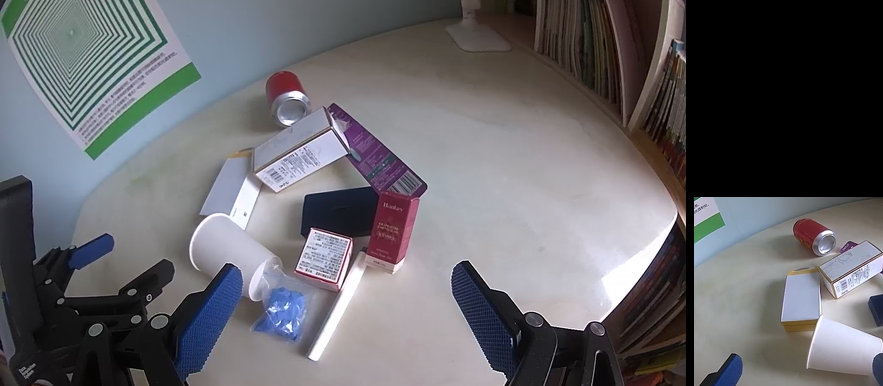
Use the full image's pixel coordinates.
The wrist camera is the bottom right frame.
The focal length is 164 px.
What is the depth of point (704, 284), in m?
0.381
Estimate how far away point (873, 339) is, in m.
0.187
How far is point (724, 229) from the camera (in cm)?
40.8
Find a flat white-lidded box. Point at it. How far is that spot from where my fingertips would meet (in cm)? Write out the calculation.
Where the fingertips would meet: at (807, 356), depth: about 13.1 cm
Flat white-lidded box: at (802, 301), depth: about 25.3 cm
Ahead = object depth - fingertip depth = 25.3 - 13.1 = 12.2 cm
Right of the fingertips: about -0.8 cm
Down from the fingertips: about -5.4 cm
Straight-line distance = sqrt(ahead^2 + right^2 + down^2) = sqrt(12.2^2 + (-0.8)^2 + (-5.4)^2) = 13.4 cm
